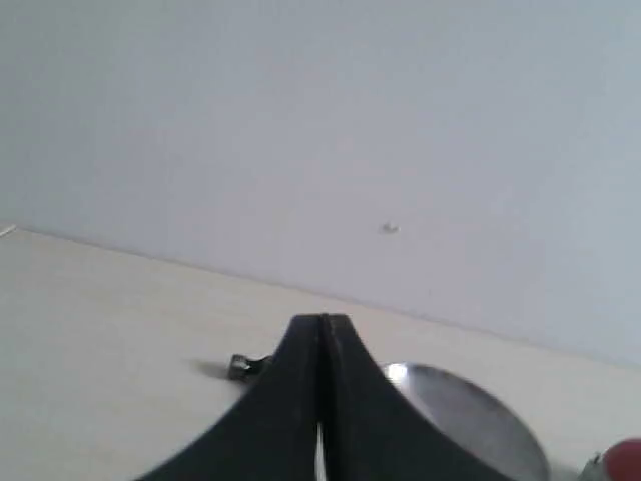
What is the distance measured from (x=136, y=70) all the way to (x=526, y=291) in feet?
2.024

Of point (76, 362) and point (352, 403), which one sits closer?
point (352, 403)

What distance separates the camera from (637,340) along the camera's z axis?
75.9cm

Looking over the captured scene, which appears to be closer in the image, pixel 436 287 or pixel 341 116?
pixel 341 116

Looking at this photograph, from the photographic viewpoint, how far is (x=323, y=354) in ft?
0.315

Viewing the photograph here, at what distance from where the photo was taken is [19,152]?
660 mm

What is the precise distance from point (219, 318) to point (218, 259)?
12.6 centimetres

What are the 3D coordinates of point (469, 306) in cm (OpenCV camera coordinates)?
(22.5, 13.1, 73.9)

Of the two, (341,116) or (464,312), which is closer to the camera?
(341,116)

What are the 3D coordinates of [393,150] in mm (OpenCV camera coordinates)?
(99, -90, 656)

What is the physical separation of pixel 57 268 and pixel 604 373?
775 millimetres

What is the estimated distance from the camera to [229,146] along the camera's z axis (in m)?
0.655

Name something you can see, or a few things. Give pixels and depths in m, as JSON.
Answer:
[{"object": "plate", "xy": [472, 415], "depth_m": 0.551}]

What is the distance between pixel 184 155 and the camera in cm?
66.0

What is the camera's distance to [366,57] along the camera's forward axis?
24.13 inches

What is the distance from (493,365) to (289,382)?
658 mm

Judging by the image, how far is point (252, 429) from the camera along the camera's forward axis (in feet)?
0.229

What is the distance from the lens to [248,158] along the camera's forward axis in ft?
2.167
